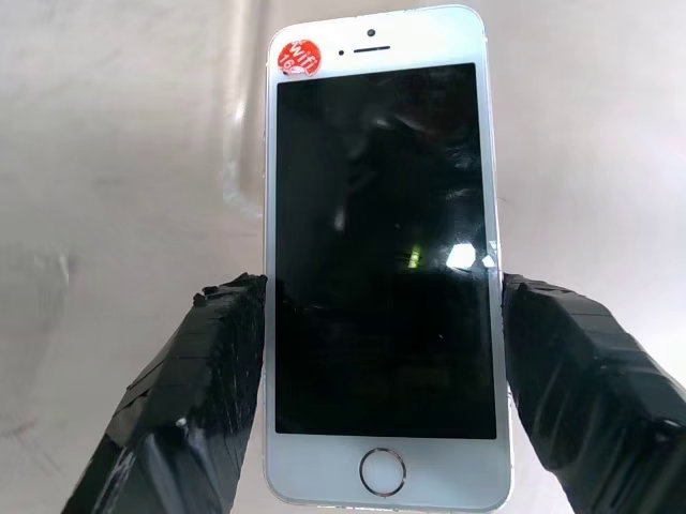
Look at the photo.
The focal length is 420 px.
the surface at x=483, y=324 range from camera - 3.6 in
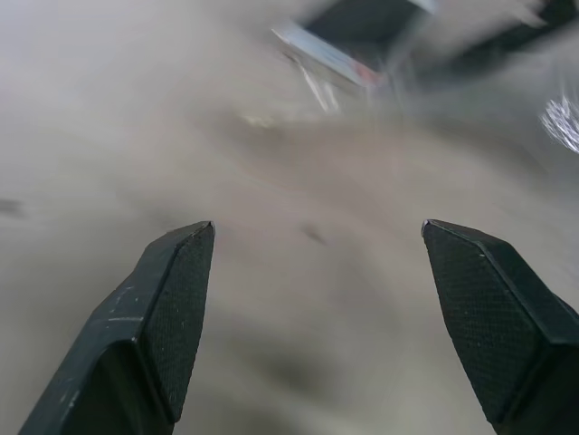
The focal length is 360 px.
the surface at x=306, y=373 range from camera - 3.5 in
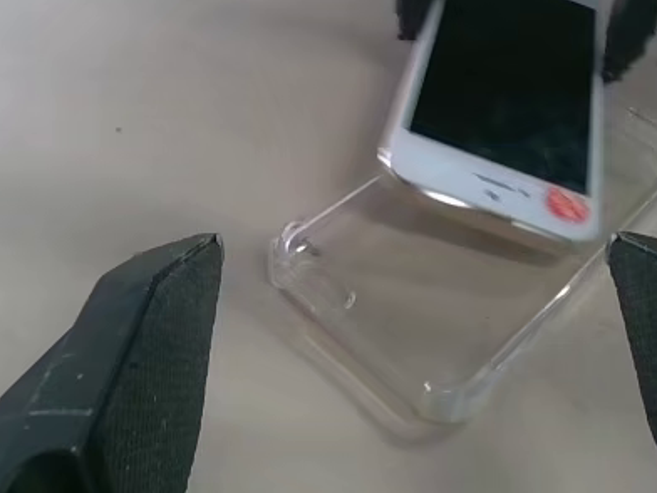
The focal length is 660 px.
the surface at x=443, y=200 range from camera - 6.0 in
